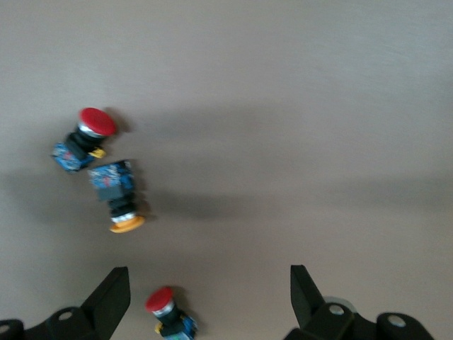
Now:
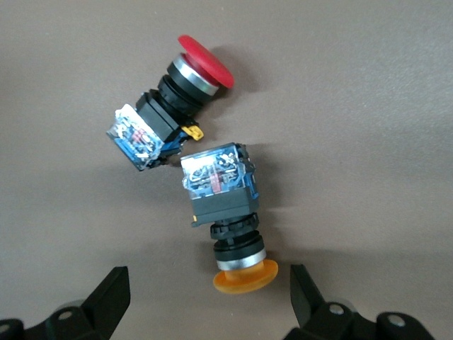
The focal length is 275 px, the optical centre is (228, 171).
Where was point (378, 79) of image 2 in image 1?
[184, 131]
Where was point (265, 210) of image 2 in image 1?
[138, 192]
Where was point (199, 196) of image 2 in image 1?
[99, 188]
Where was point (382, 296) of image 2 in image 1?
[194, 233]
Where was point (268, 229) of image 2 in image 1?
[140, 201]
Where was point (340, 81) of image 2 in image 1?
[167, 130]
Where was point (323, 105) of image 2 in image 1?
[161, 141]
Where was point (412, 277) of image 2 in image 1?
[205, 224]
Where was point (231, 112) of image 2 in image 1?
[118, 141]
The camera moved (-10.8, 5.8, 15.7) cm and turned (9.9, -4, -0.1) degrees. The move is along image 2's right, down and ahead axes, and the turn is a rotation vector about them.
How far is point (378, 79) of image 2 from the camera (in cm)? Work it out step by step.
Same point in image 1: (184, 131)
Lens distortion: small
With the camera's turn undone = (184, 131) rotated by (-9.9, 4, 0.1) degrees = (204, 179)
Shift in x = 204 - 378 = -174 px
Pixels from centre = 204 - 228 = -24 px
Depth = (focal length * move right - pixels from centre * move ahead) / shift = (275 * (-10.8) - (-24) * 15.7) / (-174) = (-2970 - (-376.8)) / (-174) = -2593.2 / (-174) = 14.9 cm
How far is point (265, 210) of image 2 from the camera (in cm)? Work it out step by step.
Same point in image 1: (138, 192)
Lens distortion: small
With the camera's turn undone = (138, 192) rotated by (-9.9, 4, 0.1) degrees = (157, 240)
Shift in x = 157 - 265 = -108 px
Pixels from centre = 157 - 228 = -71 px
Depth = (focal length * move right - pixels from centre * move ahead) / shift = (275 * (-10.8) - (-71) * 15.7) / (-108) = (-2970 - (-1114.7)) / (-108) = -1855.3 / (-108) = 17.2 cm
